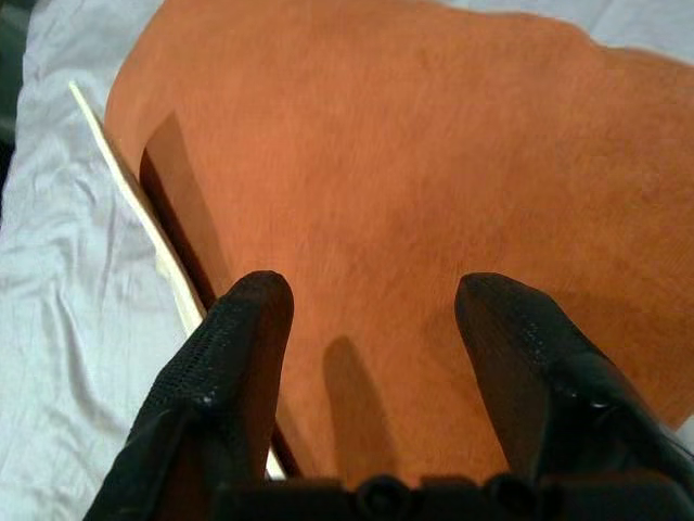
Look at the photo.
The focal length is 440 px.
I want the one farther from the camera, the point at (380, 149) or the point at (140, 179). the point at (140, 179)
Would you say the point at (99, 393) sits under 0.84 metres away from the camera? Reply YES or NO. YES
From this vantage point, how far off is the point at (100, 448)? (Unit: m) about 0.395 metres
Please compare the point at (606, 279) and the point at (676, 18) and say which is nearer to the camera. the point at (606, 279)
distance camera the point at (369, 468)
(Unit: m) about 0.122 metres
